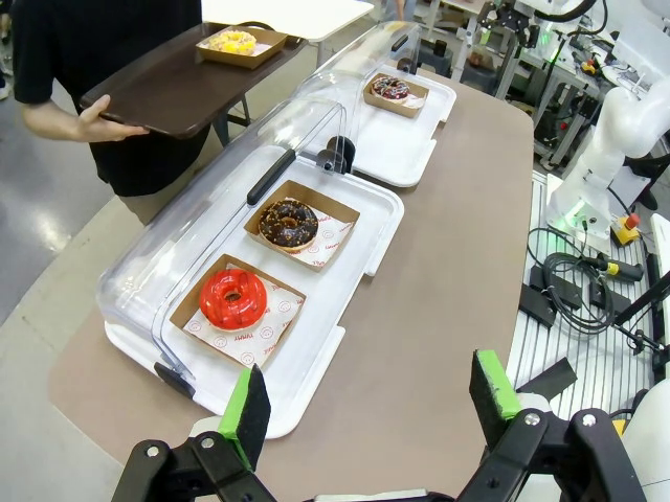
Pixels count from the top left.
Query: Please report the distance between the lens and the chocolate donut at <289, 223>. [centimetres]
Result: roughly 59.2 centimetres
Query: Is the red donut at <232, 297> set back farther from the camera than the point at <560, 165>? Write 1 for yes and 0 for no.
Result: 0
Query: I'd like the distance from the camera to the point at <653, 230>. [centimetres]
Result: roughly 81.5 centimetres
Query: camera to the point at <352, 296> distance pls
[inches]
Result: roughly 21.1 inches
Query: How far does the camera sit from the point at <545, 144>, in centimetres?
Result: roughly 230.5 centimetres
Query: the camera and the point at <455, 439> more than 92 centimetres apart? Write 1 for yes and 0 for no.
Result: 0
